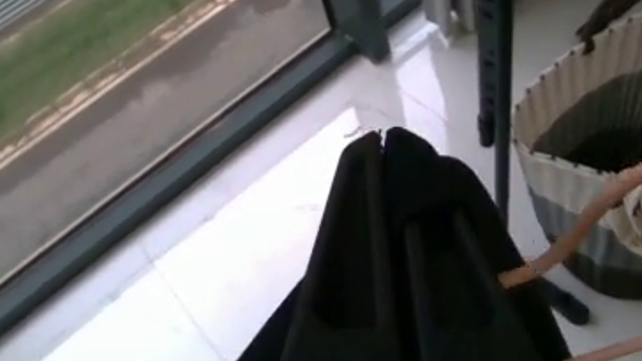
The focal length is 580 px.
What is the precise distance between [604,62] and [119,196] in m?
1.168

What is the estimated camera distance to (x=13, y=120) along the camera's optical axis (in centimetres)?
123.1

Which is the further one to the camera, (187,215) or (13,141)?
(187,215)

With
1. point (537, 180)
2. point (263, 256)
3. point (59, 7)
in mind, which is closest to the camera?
point (537, 180)

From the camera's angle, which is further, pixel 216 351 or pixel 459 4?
pixel 459 4

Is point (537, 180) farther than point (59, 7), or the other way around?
point (59, 7)

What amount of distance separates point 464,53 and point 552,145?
0.565 m

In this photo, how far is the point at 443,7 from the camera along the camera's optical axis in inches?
61.50

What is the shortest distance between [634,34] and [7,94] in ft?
3.967

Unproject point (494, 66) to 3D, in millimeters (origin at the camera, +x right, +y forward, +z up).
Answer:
(228, 741, 150)

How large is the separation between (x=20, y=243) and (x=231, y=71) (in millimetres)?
671

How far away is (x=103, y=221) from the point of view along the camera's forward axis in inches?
58.09

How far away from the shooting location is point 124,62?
131.5 centimetres

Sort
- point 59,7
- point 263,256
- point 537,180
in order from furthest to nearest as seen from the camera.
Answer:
1. point 263,256
2. point 59,7
3. point 537,180

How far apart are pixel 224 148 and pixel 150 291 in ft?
1.360

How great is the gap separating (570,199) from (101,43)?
1.000m

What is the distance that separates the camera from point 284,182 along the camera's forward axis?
1.485m

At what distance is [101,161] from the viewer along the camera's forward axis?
55.96 inches

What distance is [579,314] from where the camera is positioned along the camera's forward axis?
1.112m

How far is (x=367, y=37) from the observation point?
1.570m

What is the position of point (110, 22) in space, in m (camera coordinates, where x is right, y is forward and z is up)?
(-0.455, 1.243, 0.344)

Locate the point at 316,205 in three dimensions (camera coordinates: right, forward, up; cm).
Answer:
(-0.8, 141.9, -6.1)

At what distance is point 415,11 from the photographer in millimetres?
1705
